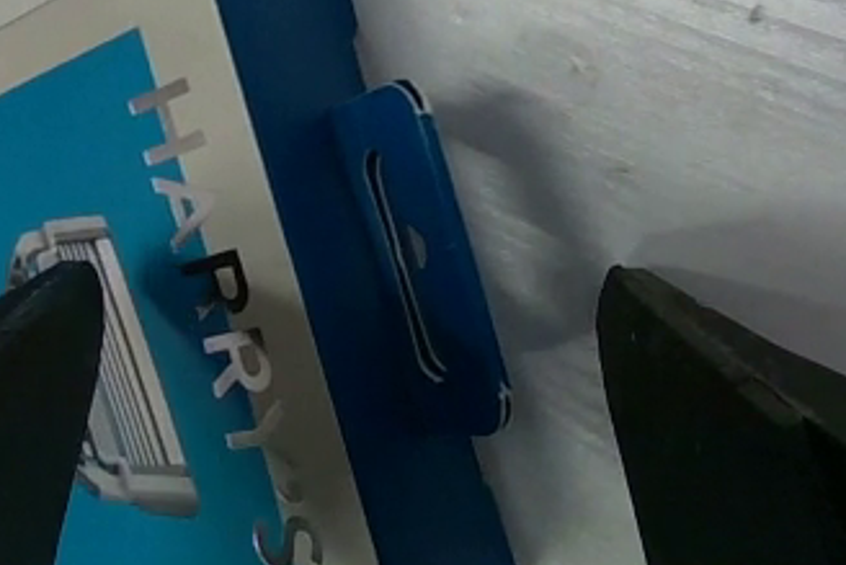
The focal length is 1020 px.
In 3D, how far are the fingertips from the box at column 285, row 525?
3.8cm
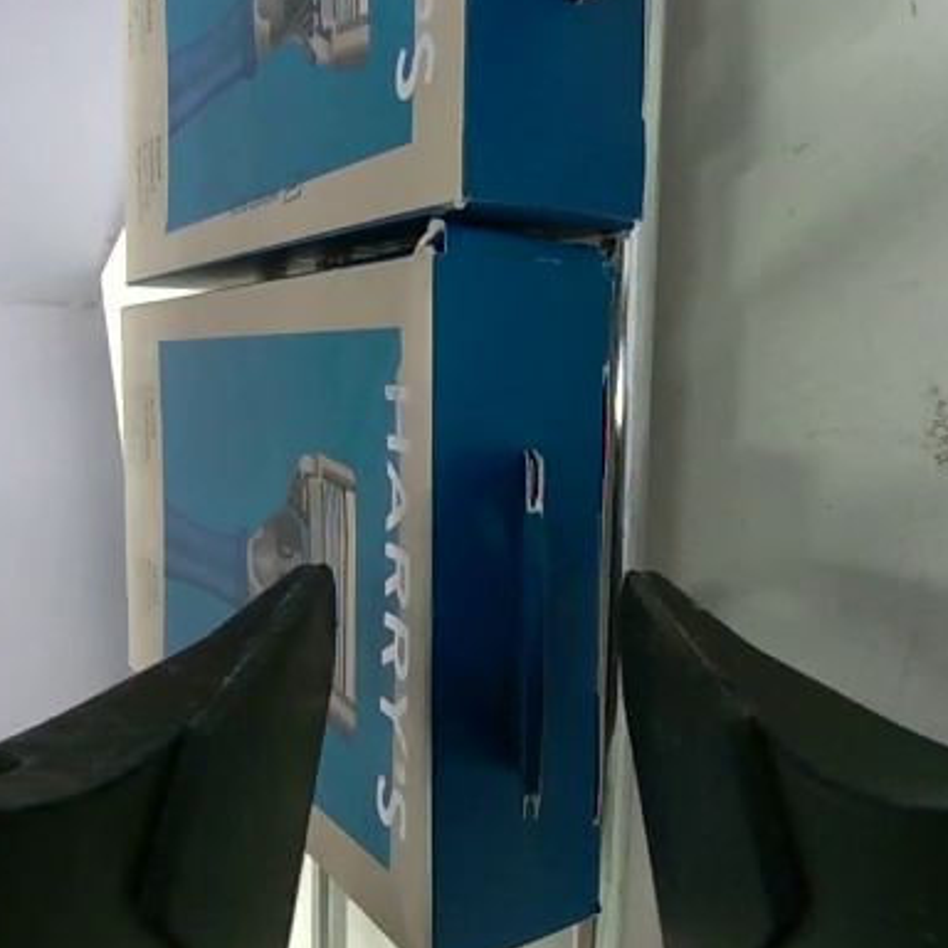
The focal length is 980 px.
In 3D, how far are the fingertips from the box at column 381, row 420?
2.8cm
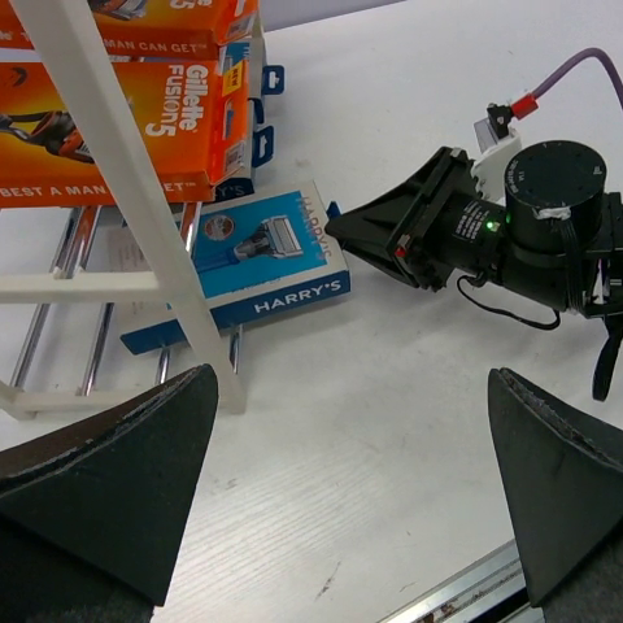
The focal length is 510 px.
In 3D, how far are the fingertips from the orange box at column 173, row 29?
31.6cm
